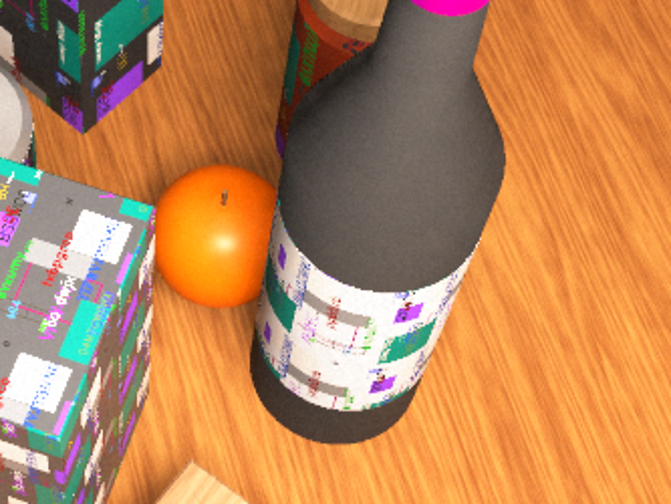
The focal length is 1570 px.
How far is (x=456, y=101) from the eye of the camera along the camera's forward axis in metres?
0.50

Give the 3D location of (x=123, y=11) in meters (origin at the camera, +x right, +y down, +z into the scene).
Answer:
(-0.095, -0.108, 0.698)

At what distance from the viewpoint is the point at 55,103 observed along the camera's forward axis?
74.7cm

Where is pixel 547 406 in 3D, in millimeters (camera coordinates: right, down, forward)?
(93, 68, 714)

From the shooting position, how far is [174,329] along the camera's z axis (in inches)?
27.92

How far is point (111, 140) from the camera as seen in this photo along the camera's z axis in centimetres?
75.2

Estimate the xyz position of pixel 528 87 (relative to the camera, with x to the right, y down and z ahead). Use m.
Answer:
(0.096, -0.082, 0.794)

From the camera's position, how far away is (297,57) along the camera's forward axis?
677mm

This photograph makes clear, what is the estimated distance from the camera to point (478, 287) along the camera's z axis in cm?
73.8

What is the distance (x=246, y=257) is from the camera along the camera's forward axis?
0.67 metres

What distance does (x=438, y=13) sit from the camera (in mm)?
454

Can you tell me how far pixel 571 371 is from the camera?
28.48 inches
